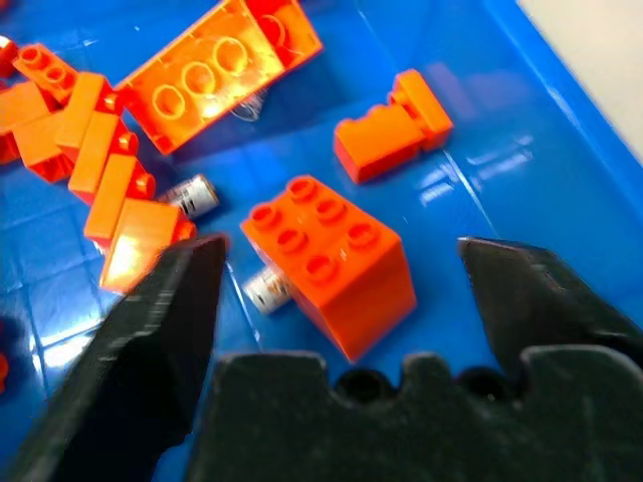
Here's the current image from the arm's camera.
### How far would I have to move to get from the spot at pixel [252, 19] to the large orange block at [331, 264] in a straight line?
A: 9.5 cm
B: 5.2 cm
A

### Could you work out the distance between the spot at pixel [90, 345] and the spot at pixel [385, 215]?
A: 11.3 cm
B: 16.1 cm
A

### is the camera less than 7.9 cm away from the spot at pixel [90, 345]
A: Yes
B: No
A

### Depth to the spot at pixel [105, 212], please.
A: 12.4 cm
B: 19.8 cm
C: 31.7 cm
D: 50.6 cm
A

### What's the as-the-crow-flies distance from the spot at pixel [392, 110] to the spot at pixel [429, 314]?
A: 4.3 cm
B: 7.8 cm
B

